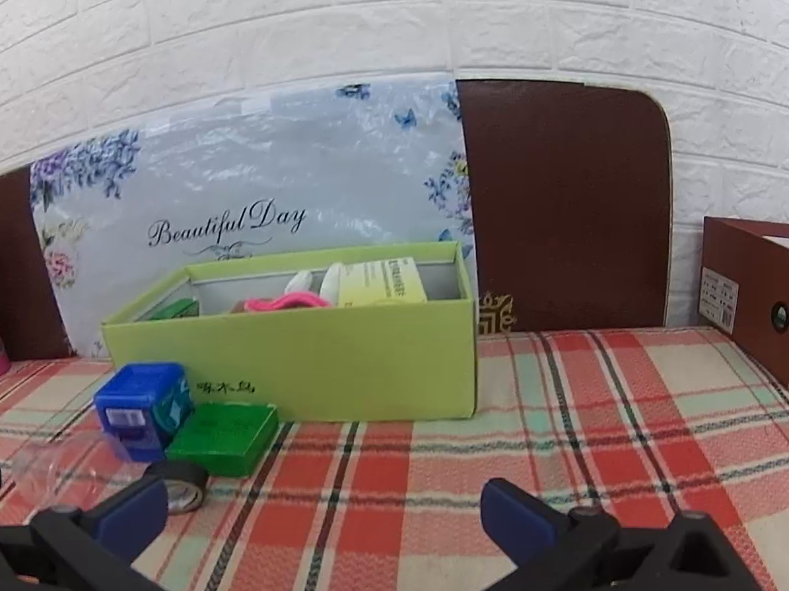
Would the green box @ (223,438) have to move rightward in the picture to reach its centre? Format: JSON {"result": "yes"}
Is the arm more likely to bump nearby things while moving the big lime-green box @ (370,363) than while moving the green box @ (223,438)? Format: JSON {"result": "yes"}
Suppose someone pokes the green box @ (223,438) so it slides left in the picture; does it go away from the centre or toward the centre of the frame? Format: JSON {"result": "away from the centre"}
